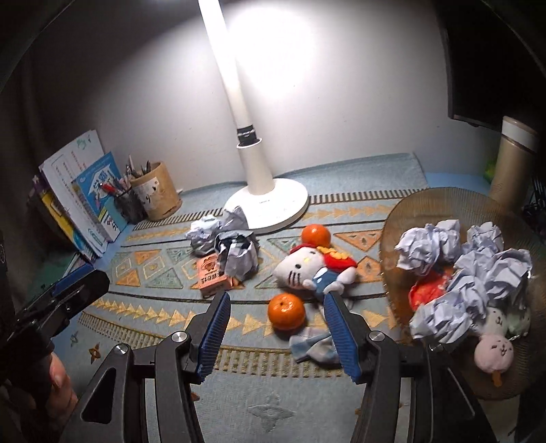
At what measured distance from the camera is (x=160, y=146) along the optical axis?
1.349 feet

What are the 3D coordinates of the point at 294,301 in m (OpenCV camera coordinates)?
(0.018, 0.059, 0.201)

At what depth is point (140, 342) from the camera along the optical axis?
8.79 inches

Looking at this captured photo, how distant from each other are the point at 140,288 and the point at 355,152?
48.3 centimetres

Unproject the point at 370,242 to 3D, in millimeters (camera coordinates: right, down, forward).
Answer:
(132, 1, 273)

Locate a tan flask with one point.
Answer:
[512, 160]

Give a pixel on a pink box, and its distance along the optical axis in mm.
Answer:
(212, 278), 260 mm

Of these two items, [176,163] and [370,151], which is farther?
[176,163]

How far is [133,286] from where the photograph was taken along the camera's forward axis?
306 mm

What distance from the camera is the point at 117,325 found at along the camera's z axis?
24.9 centimetres

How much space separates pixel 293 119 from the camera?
0.36m

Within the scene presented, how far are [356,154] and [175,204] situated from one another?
1.384 ft

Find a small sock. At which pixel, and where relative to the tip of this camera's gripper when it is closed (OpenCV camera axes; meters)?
[314, 344], offset (0.036, 0.062, 0.051)

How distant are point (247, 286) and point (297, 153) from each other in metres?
0.29

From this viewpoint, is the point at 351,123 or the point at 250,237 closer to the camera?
the point at 250,237

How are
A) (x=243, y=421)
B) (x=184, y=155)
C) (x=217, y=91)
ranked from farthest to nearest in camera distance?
1. (x=184, y=155)
2. (x=217, y=91)
3. (x=243, y=421)

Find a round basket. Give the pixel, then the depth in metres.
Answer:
[444, 208], 0.219 metres

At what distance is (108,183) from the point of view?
416 millimetres

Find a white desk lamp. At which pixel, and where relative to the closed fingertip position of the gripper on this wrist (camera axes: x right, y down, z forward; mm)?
(270, 204), offset (-11, -100, 230)

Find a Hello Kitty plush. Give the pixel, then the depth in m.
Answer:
(307, 269), 0.221 m

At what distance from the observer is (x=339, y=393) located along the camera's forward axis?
0.15 meters

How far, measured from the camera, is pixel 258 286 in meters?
0.26

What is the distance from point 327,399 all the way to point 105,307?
1.275 ft
